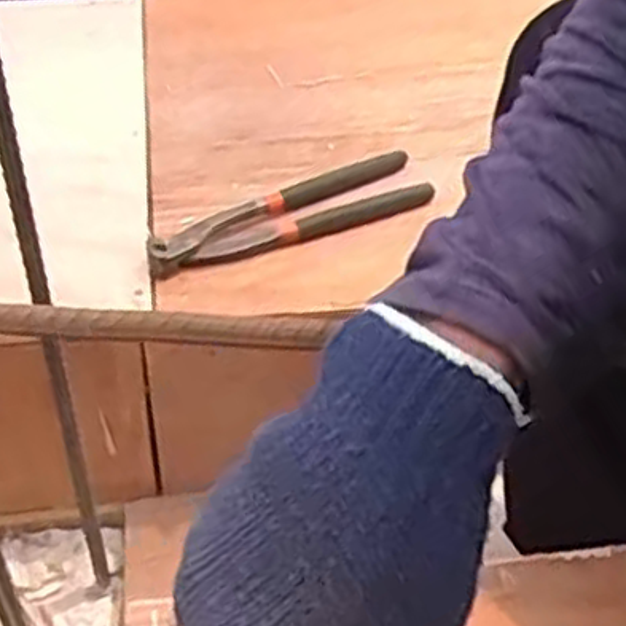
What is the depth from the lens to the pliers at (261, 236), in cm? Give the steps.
Edges: (149, 267), (430, 183)
Physical size parallel to the image plane ~ 21.7 cm
Size in pixels = sqrt((430 - 149)**2 + (267 - 183)**2) = 293 px
Focal length ~ 1020 px
Depth = focal length * physical size / size in pixels = 1020 * 21.7 / 293 = 75.5 cm
